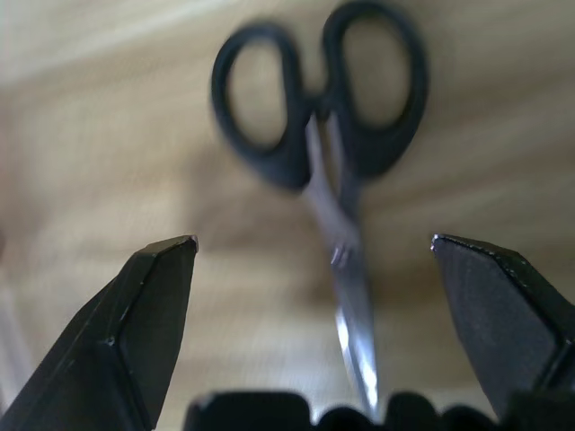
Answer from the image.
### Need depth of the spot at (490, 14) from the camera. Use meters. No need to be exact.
0.10 m

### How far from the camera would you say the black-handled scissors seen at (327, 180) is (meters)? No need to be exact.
0.11 m

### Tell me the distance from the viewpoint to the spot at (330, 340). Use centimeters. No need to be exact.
11 cm

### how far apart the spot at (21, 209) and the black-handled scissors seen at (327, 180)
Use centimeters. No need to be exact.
12 cm

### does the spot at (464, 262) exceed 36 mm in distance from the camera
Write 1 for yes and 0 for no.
1

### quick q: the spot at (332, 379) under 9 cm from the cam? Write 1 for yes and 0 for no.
0

